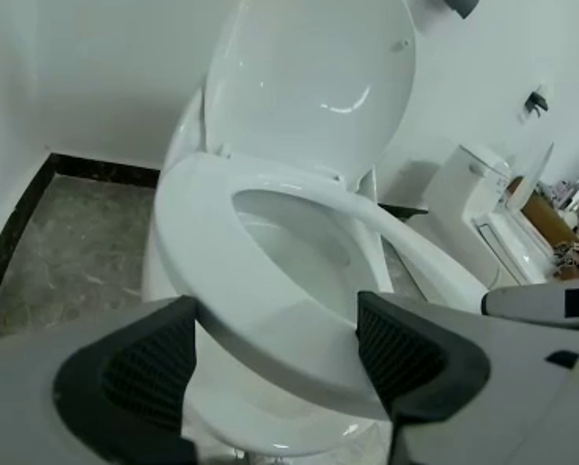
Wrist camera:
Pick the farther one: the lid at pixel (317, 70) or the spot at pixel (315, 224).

Farther: the spot at pixel (315, 224)

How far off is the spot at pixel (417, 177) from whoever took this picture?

The depth is 119.8 cm.

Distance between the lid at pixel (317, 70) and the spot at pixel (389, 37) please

Just about 15.4 cm.

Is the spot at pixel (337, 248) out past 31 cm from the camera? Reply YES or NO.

YES

